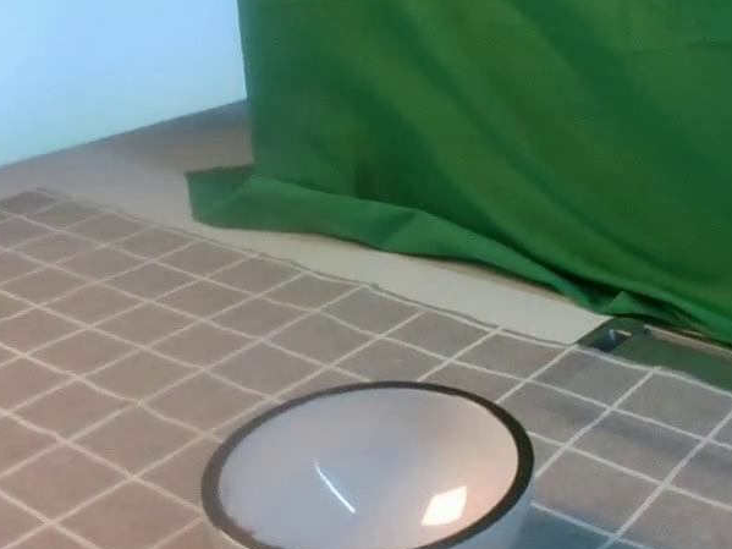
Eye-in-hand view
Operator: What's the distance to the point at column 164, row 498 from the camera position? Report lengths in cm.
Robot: 47.5
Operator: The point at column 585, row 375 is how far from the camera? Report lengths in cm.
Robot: 53.2
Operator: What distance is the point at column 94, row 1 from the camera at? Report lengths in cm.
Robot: 123.8
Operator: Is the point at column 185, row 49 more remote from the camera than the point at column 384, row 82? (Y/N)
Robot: Y
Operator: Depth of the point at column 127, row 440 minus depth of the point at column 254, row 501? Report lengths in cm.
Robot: 12.4
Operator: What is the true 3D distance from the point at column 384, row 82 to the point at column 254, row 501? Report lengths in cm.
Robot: 34.7
